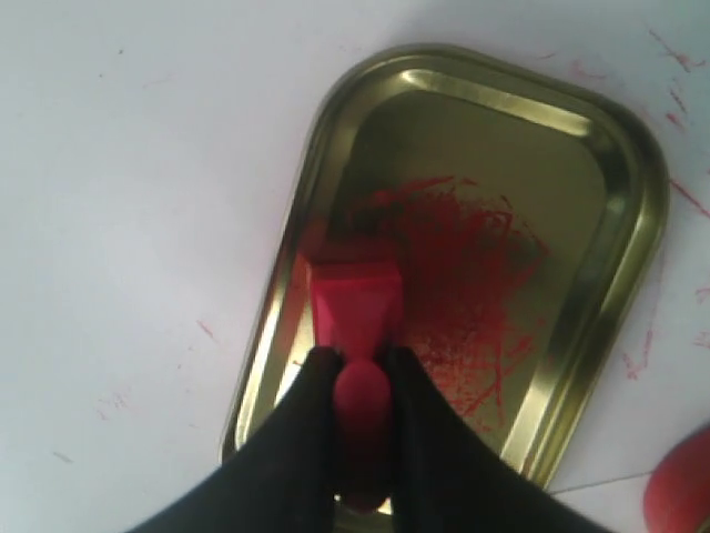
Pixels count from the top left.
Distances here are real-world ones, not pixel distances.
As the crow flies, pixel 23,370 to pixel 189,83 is 91 mm.
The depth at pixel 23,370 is 152 mm.
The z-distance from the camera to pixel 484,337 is 147 mm.
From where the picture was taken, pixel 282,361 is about 148 mm away.
